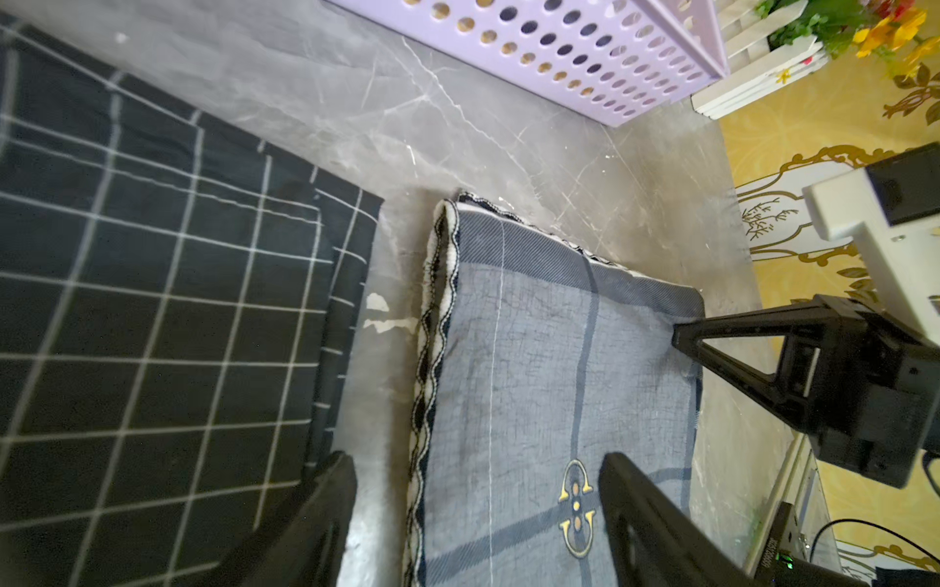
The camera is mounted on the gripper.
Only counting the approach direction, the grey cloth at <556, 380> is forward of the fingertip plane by 7.3 cm.
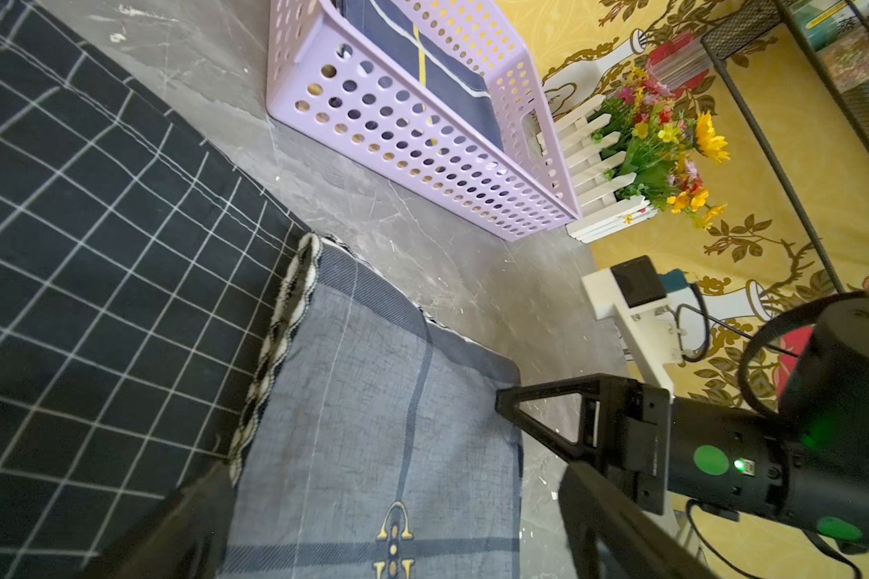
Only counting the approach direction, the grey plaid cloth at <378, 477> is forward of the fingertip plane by 6.2 cm.
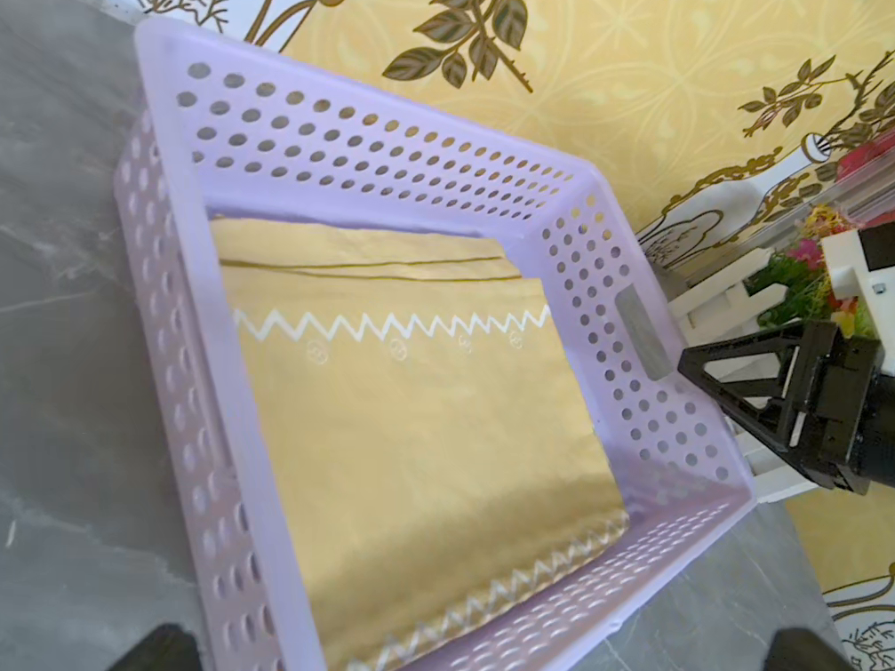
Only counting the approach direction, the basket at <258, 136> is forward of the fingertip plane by 23.1 cm.
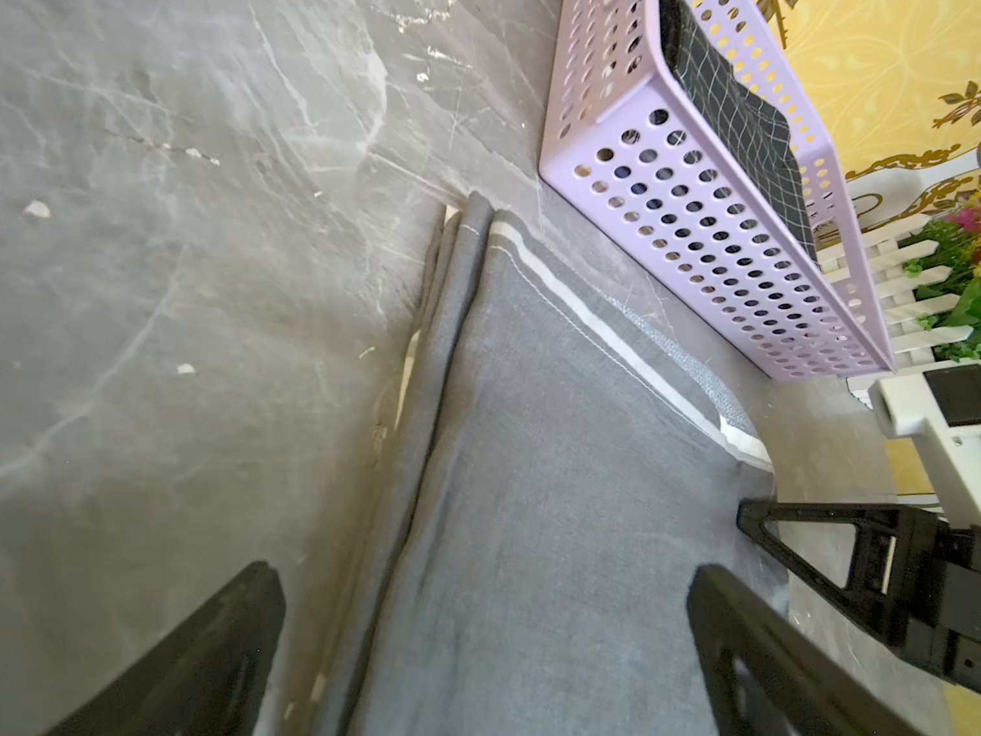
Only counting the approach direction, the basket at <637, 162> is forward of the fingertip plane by 17.6 cm.
